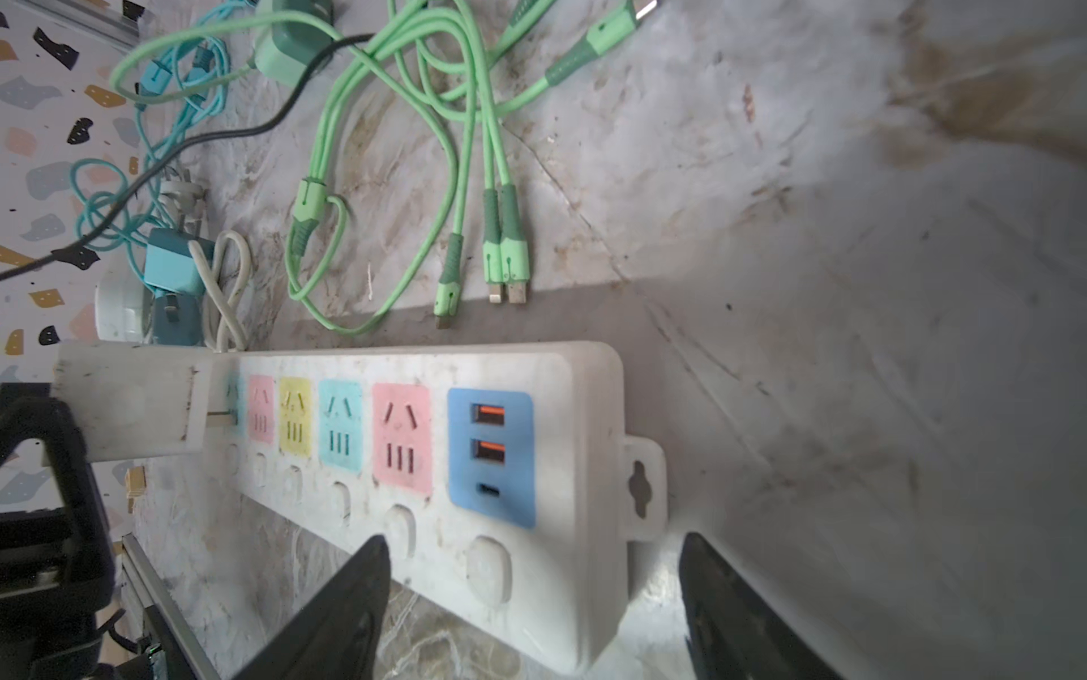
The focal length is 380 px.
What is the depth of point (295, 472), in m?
0.17
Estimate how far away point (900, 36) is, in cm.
8.2
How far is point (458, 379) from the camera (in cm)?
10.7
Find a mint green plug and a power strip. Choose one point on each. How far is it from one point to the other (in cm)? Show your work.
Mint green plug: pixel (447, 298), depth ≈ 15.5 cm
Power strip: pixel (470, 451), depth ≈ 10.3 cm
Difference across the image ≈ 4.7 cm
Depth difference = 15.5 − 10.3 = 5.2 cm
Distance = √(difference across the image² + depth difference²) = √(4.7² + 5.2²) = 7.0 cm
